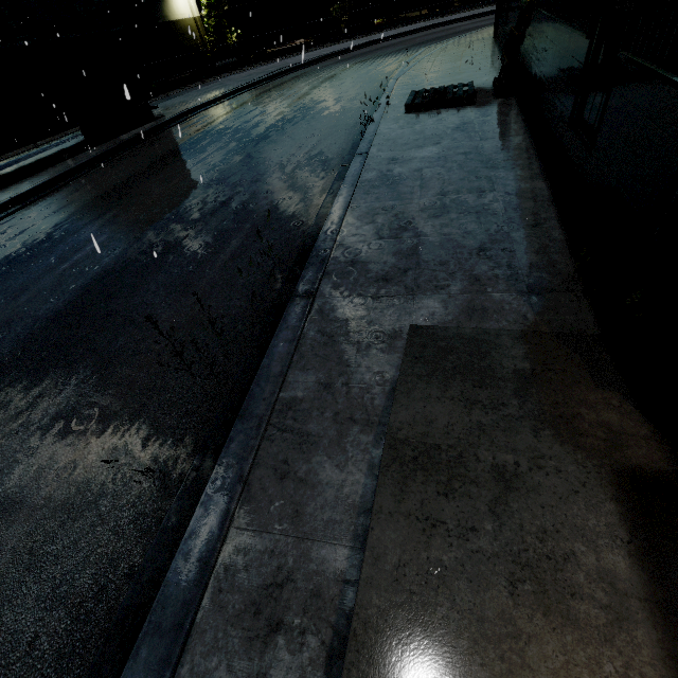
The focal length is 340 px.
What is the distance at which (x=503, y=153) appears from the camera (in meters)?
6.77

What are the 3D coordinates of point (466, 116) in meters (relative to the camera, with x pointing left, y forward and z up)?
(-3.39, 8.99, 5.92)

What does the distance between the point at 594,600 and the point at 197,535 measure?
2499 mm

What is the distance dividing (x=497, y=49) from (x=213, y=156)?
14073 millimetres

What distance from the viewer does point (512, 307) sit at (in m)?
3.68

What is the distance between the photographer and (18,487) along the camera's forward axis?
11.3 ft

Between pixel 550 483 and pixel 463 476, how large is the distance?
53 cm

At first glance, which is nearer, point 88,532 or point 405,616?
point 405,616

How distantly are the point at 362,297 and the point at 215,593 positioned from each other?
3188 millimetres

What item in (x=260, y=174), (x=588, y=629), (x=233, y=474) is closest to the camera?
(x=588, y=629)

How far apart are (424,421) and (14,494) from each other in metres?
4.08

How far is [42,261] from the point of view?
7.55m

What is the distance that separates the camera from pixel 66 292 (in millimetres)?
6277

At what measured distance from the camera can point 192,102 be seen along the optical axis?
814 inches

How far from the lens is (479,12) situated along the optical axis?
105 feet

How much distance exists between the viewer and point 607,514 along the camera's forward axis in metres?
2.01

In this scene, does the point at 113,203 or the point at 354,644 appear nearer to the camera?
the point at 354,644

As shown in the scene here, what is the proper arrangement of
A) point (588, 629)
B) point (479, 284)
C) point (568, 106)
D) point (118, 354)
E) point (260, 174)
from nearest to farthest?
point (588, 629)
point (479, 284)
point (118, 354)
point (568, 106)
point (260, 174)

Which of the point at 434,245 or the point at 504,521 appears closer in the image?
the point at 504,521

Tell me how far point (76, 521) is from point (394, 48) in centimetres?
3246

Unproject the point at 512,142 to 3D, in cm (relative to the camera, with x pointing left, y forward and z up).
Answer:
(-363, 710, 411)

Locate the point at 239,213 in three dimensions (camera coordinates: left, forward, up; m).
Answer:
(2.21, 7.57, 2.80)

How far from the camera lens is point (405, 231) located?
523cm
